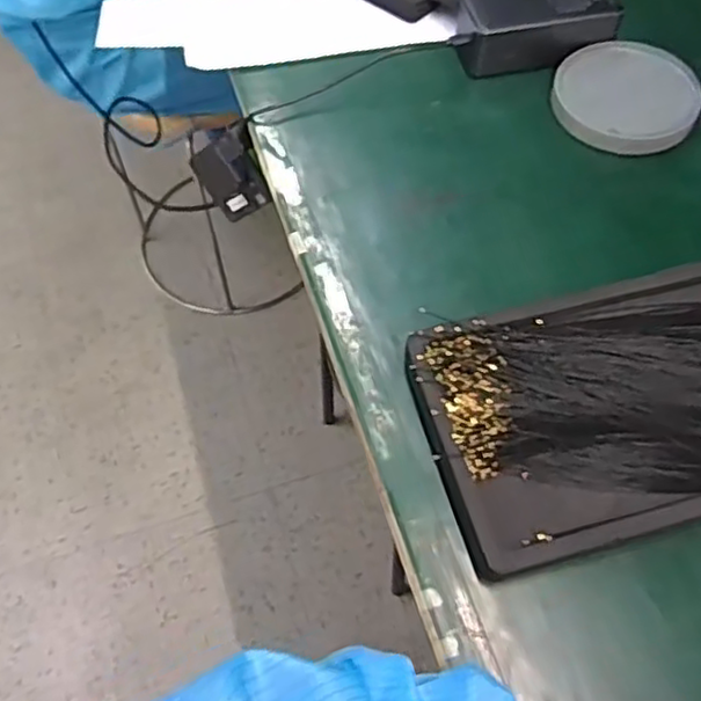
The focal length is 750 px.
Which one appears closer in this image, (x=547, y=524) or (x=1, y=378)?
(x=547, y=524)

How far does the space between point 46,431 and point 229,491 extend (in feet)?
1.075

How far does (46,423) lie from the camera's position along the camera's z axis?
126.4 centimetres

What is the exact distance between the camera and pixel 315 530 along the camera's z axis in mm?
1174

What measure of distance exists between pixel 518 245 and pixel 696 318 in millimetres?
127

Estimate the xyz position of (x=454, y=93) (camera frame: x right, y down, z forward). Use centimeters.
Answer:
(8.8, -21.9, 62.4)

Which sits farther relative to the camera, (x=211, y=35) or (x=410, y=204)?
(x=211, y=35)

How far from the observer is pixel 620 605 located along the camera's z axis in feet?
1.383

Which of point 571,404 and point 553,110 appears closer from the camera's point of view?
point 571,404

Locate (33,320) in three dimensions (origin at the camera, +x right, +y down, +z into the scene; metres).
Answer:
(-0.576, -0.059, 1.360)

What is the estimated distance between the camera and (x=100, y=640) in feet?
3.646

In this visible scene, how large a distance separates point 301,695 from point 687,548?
260 millimetres

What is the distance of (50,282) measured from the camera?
1389 millimetres

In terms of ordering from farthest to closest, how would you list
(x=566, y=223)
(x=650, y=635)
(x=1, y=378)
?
(x=1, y=378), (x=566, y=223), (x=650, y=635)

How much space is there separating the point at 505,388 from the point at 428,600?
0.129 metres

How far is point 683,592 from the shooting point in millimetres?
428

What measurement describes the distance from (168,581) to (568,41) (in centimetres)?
92.4

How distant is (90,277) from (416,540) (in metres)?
1.172

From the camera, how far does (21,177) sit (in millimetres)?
1494

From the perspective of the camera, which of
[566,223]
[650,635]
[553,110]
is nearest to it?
[650,635]

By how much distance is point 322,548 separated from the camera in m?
1.163

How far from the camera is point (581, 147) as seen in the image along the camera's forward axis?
0.578m

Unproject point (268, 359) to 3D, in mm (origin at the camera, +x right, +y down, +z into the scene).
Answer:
(-144, 12, 1318)
